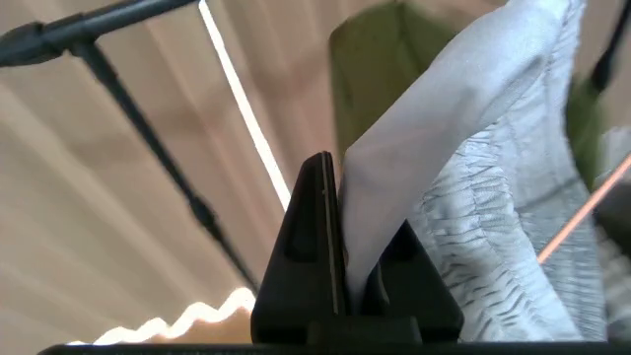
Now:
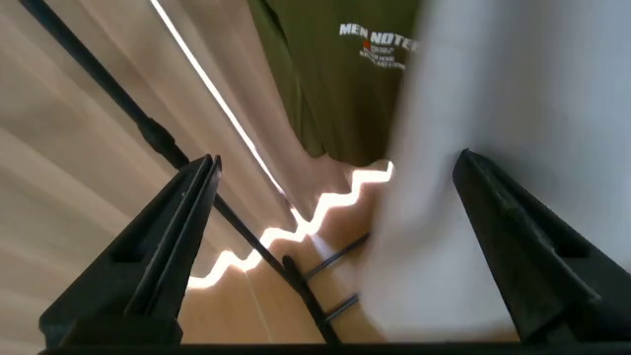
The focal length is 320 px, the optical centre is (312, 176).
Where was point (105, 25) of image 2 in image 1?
[183, 83]
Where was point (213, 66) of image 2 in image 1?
[268, 128]
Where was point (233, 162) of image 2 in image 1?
[265, 211]
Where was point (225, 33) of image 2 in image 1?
[286, 103]
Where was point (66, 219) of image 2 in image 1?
[105, 230]
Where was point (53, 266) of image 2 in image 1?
[83, 267]
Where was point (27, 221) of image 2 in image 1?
[72, 226]
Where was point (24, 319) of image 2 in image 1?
[46, 304]
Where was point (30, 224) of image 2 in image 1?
[74, 228]
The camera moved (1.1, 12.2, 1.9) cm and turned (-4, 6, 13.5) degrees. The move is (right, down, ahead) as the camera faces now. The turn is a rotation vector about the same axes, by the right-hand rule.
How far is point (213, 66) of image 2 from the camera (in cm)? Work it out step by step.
Same point in image 1: (268, 128)
Lens distortion: small
With the camera's turn undone = (268, 128) rotated by (4, -6, -13.5) degrees = (220, 120)
Disparity in y = 120 - 66 = 54 px
Pixels from centre = 120 - 176 = -56 px
Depth = (focal length * move down - pixels from centre * move ahead) / disparity = (320 * 12.2 - (-56) * 1.9) / 54 = (3904 - (-106.4)) / 54 = 4010.4 / 54 = 74.3 cm
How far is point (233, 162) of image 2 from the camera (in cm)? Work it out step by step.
Same point in image 1: (265, 211)
Lens distortion: small
With the camera's turn undone = (265, 211) rotated by (4, -6, -13.5) degrees = (238, 203)
Disparity in y = 203 - 162 = 41 px
Pixels from centre = 203 - 176 = 27 px
Depth = (focal length * move down - pixels from centre * move ahead) / disparity = (320 * 12.2 - 27 * 1.9) / 41 = (3904 - 51.3) / 41 = 3852.7 / 41 = 94.0 cm
